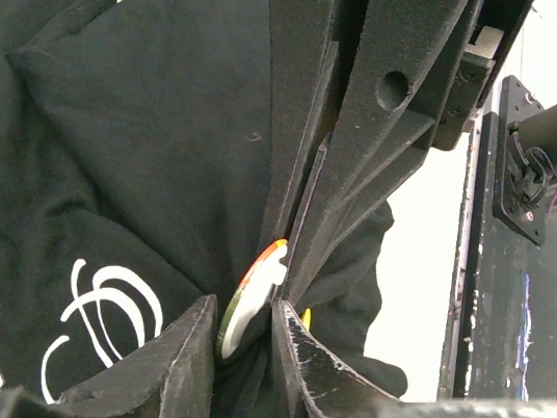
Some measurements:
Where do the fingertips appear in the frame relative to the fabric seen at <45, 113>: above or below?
Below.
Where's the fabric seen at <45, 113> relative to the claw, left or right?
Left.
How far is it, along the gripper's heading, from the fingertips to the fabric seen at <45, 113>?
0.092 m.
